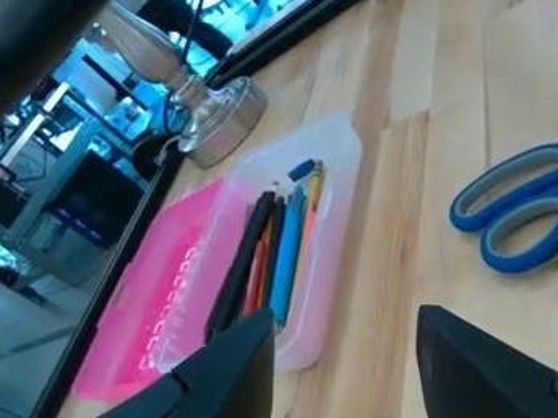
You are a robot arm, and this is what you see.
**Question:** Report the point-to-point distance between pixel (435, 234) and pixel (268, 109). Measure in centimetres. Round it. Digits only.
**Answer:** 37

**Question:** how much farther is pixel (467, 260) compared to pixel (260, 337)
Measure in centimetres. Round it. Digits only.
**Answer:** 19

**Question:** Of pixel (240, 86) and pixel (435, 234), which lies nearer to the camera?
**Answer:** pixel (435, 234)

